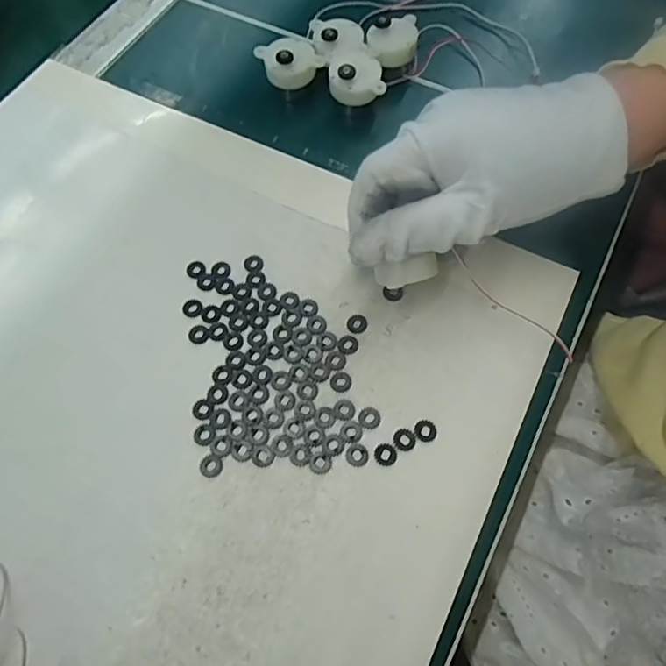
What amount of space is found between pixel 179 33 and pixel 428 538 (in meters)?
0.37

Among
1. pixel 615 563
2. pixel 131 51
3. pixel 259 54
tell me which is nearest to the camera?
pixel 615 563

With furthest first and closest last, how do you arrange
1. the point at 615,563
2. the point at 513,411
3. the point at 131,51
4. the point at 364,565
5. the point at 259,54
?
the point at 131,51 > the point at 259,54 > the point at 615,563 > the point at 513,411 > the point at 364,565

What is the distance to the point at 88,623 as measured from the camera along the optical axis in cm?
21.0

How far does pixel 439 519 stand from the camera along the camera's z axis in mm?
223

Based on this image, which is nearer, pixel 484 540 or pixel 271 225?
pixel 484 540

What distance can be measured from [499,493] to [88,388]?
20.8 cm

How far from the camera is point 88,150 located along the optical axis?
313 mm

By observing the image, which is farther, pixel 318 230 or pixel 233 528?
pixel 318 230

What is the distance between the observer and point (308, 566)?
215mm

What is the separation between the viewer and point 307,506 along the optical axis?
0.23 meters

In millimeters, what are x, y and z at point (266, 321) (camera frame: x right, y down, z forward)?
(-35, -6, 264)

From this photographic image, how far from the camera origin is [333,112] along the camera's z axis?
330 mm

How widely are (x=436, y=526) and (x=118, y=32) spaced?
0.39 m

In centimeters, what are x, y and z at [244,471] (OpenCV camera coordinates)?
(-4.2, 6.6, 23.4)

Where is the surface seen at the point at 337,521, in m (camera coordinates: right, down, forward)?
(0.002, 0.085, 0.222)

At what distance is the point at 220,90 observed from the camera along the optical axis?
33.3cm

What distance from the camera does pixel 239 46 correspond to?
352mm

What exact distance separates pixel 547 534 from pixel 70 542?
28.4 cm

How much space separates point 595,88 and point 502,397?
0.486 ft

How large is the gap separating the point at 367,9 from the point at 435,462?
0.999 ft

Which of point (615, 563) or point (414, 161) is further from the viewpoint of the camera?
point (615, 563)

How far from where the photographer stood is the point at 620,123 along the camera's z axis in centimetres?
21.5
